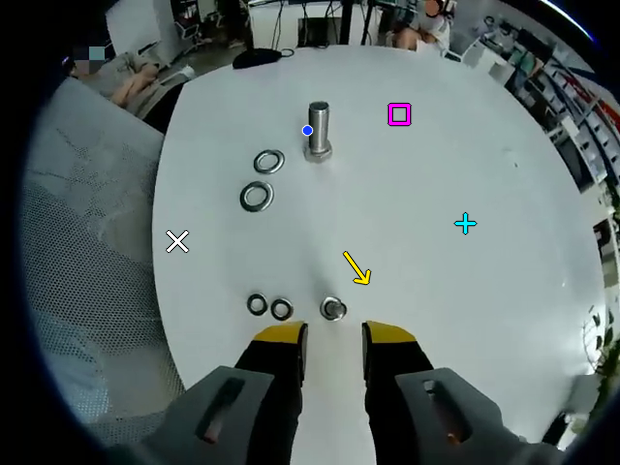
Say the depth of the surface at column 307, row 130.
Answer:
24.0 cm
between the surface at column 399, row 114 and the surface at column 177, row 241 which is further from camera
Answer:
the surface at column 399, row 114
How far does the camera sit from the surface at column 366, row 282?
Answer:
17.8 cm
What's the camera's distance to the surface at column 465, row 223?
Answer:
20.3 cm
